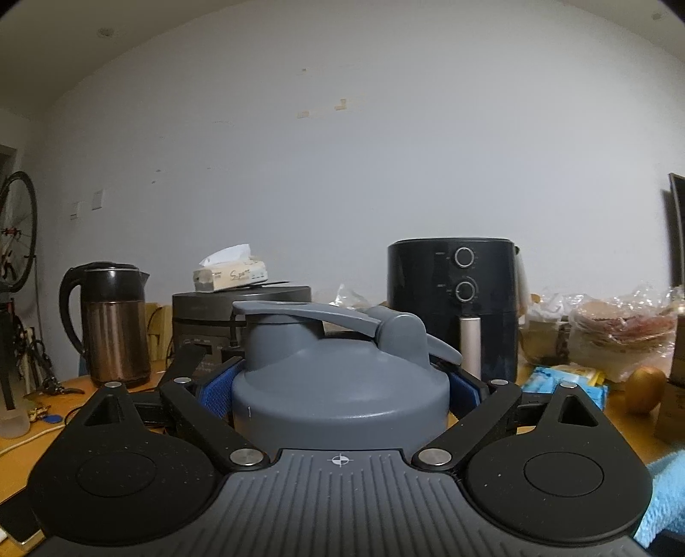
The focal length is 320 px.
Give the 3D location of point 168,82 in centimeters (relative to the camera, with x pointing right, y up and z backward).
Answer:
(-82.4, 98.8, -112.3)

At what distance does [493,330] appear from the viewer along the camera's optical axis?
0.519m

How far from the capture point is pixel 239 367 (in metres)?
0.124

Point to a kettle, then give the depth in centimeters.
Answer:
[109, 321], 55.0 centimeters

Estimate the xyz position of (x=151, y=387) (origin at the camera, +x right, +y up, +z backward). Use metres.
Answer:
(-0.422, -0.219, -0.600)

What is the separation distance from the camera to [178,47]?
43.92 inches

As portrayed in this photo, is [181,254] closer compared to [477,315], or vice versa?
[477,315]

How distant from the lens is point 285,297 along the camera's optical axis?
565 millimetres

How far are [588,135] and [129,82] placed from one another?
2183mm

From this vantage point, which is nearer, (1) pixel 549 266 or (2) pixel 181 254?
(1) pixel 549 266

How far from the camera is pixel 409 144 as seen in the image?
3.182 ft

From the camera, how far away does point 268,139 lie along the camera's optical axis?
1.047 meters

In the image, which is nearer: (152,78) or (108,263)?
(108,263)

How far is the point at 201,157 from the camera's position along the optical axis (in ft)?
3.582

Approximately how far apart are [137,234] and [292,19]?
3.828ft

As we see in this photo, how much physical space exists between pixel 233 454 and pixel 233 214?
1.112 metres

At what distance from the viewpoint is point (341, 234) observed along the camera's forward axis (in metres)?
1.016

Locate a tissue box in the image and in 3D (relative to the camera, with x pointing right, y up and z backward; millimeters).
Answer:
[231,274], at (-197, 27, -558)

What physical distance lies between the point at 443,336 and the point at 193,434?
0.500 meters
